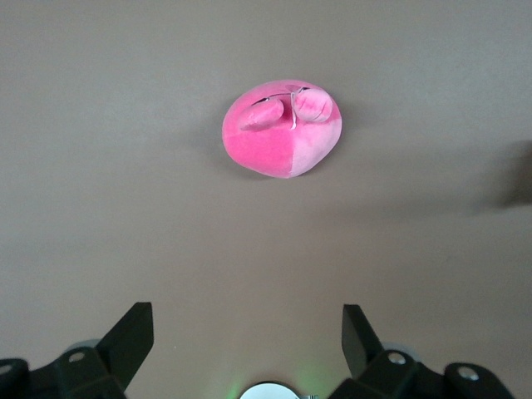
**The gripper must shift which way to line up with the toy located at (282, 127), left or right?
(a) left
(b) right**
b

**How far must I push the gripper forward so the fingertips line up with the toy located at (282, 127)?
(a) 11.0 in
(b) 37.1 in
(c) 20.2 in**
a

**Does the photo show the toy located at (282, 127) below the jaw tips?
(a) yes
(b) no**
b

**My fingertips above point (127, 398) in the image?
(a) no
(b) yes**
b

